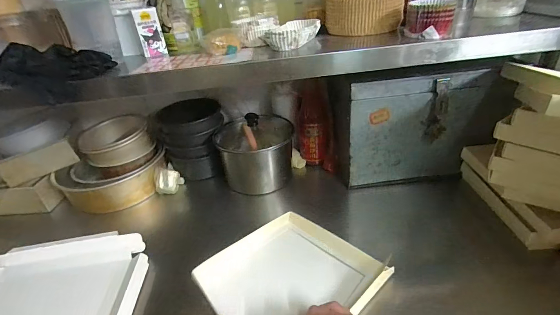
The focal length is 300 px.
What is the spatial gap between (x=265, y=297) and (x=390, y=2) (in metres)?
0.561

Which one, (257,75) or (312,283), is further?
(257,75)

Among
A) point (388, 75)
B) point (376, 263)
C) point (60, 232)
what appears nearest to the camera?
point (376, 263)

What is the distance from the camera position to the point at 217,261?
51.2 cm

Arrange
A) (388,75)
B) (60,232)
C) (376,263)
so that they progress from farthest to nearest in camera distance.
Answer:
(60,232), (388,75), (376,263)

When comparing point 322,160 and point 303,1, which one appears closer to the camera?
point 303,1

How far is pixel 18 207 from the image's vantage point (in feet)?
2.286

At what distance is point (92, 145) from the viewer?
0.739 meters

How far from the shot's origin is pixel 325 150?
0.772 m

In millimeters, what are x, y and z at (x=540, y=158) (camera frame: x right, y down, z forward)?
(411, 2, 481)

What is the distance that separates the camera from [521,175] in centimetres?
51.0

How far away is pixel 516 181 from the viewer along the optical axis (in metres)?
0.518

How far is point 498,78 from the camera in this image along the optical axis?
576 mm

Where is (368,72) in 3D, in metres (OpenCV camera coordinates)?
(0.160, -0.153, 0.549)

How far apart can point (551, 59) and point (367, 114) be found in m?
0.570

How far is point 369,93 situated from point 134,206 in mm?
591

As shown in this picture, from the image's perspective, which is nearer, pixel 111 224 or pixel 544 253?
pixel 544 253

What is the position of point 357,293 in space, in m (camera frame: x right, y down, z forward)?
(0.118, 0.207, 0.463)

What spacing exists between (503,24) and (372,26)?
0.974 ft

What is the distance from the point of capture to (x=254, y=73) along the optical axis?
0.807 m

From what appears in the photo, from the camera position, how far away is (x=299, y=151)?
795 millimetres

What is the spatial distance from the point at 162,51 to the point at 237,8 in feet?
0.587

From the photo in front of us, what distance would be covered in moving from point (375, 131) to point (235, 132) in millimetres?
355
